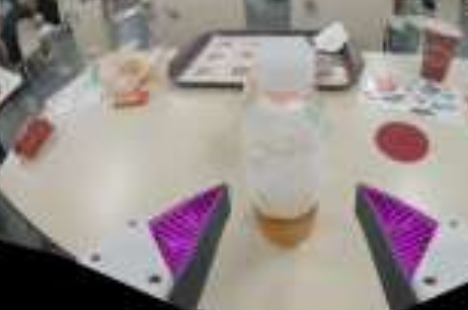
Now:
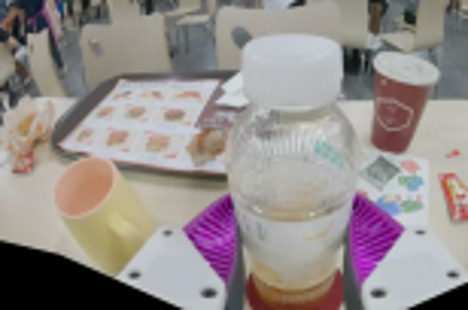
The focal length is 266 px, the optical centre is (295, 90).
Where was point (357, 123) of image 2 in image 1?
[409, 65]
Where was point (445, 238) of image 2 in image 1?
out of view
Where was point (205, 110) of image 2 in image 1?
hidden
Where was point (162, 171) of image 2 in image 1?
hidden
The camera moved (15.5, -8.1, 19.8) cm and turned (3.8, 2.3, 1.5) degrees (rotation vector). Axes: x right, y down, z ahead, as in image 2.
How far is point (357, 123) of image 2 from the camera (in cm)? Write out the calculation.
Match in image 1: (409, 65)
Lens distortion: too large to triangulate
Depth: about 42.9 cm
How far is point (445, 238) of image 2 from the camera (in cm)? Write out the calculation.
Match in image 1: out of view, so can't triangulate
Depth: about 22.4 cm
